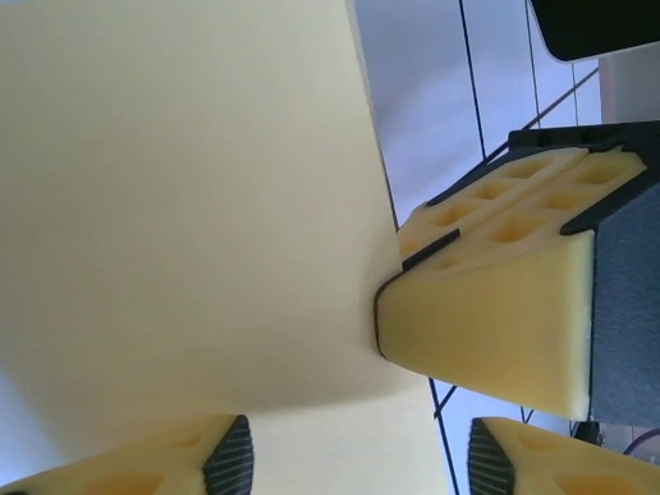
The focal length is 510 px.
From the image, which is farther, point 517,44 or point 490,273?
point 517,44

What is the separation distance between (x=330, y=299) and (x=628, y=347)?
0.179 feet

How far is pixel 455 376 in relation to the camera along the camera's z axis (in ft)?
0.300

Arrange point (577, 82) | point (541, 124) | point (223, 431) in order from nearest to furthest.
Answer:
1. point (223, 431)
2. point (541, 124)
3. point (577, 82)

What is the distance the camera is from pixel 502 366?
8.8cm

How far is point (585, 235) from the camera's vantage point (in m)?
0.080

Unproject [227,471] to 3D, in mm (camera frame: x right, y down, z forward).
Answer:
(-17, 37, 84)

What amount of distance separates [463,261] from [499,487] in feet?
0.126

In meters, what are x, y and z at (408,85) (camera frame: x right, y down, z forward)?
(0.035, -0.072, 0.224)

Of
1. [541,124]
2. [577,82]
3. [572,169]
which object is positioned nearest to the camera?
[572,169]

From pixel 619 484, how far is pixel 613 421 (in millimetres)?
25

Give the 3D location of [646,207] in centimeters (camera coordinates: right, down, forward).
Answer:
(5.5, -0.7, 8.5)

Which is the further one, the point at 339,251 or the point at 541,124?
the point at 541,124

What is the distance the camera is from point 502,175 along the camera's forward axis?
0.124 m

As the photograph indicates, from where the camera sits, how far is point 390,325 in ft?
0.311

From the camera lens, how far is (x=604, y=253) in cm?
8.2

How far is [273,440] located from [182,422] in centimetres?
1.8

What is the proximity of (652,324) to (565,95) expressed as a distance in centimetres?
37.1

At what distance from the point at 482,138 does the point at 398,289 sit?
0.713ft

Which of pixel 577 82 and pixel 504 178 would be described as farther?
pixel 577 82

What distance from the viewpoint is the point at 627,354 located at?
0.089m

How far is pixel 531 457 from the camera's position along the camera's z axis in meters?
0.072

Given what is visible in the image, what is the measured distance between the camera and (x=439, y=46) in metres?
0.244
